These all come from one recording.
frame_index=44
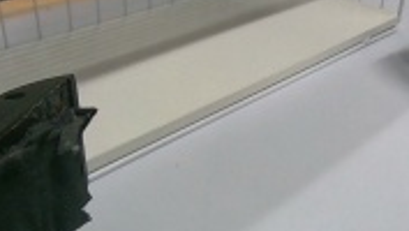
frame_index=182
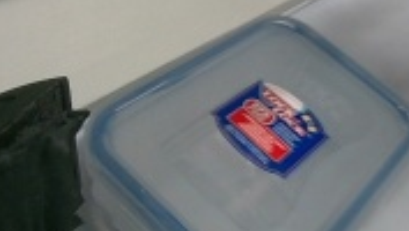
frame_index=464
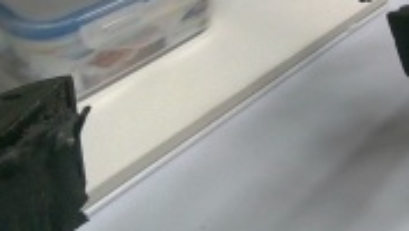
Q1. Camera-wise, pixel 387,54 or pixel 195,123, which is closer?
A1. pixel 195,123

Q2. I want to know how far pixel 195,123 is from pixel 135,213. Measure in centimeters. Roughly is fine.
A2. 5

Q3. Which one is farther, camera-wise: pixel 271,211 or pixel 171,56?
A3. pixel 171,56

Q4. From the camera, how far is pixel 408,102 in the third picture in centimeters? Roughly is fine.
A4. 28

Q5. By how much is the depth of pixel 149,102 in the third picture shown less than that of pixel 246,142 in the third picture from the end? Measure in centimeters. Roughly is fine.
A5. 7

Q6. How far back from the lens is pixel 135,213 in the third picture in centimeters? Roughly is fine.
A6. 23

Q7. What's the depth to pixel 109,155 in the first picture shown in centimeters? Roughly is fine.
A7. 30

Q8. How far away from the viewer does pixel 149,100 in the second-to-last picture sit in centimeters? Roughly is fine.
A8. 19

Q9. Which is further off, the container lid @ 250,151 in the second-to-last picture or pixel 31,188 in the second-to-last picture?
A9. container lid @ 250,151 in the second-to-last picture

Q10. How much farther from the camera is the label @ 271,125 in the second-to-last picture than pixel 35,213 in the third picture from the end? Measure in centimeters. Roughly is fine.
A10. 11

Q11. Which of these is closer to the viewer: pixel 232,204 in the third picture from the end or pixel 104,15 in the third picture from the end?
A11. pixel 232,204 in the third picture from the end

